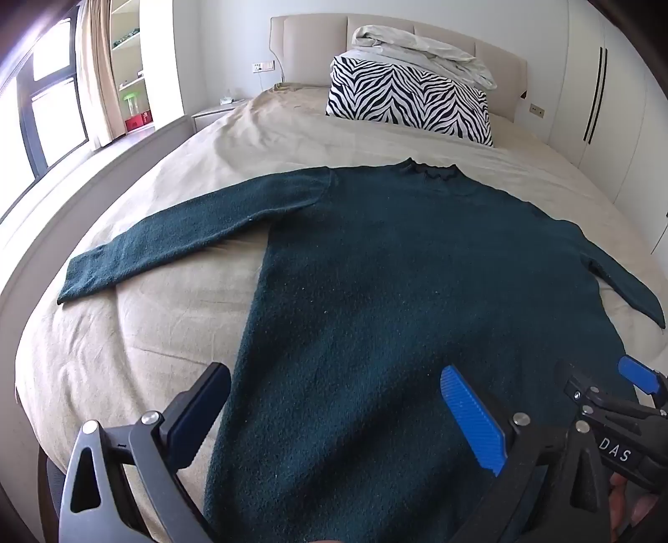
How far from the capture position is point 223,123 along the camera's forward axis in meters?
0.661

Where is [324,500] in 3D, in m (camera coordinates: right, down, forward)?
(-0.006, 0.134, 0.120)

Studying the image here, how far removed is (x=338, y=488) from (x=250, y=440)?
0.219ft

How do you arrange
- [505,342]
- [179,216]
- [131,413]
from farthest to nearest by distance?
[179,216], [505,342], [131,413]

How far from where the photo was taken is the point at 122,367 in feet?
0.559

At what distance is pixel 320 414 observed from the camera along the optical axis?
0.523 feet

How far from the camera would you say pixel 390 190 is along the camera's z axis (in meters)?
0.356

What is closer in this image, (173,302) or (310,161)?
(173,302)

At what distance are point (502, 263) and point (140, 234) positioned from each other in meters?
0.475

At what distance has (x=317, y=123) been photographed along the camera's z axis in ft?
1.997

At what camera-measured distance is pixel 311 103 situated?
0.859 m

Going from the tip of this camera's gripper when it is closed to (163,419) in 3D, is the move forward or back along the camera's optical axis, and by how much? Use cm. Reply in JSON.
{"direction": "back", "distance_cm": 6.6}

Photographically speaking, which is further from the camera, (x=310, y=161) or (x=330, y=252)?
(x=310, y=161)

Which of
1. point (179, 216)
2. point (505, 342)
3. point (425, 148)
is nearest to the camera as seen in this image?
point (505, 342)

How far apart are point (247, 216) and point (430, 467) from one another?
312mm

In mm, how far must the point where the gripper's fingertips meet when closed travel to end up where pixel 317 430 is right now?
65

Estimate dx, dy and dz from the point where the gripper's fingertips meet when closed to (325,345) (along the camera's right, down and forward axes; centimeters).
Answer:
(-0.7, 1.0, 6.7)

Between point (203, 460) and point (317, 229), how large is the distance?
253mm

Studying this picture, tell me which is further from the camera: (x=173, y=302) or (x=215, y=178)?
(x=215, y=178)

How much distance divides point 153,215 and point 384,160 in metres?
0.410

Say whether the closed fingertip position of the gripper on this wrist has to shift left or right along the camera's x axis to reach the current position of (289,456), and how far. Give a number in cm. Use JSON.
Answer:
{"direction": "left", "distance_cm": 2.9}

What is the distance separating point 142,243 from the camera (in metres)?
0.261

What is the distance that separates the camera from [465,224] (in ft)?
1.022

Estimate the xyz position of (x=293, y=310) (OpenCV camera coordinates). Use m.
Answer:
(-0.035, 0.020, 0.216)

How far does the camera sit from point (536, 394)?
156 millimetres

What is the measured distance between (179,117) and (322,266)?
195.4cm

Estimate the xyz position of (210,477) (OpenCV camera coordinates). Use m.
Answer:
(-0.082, 0.126, 0.120)
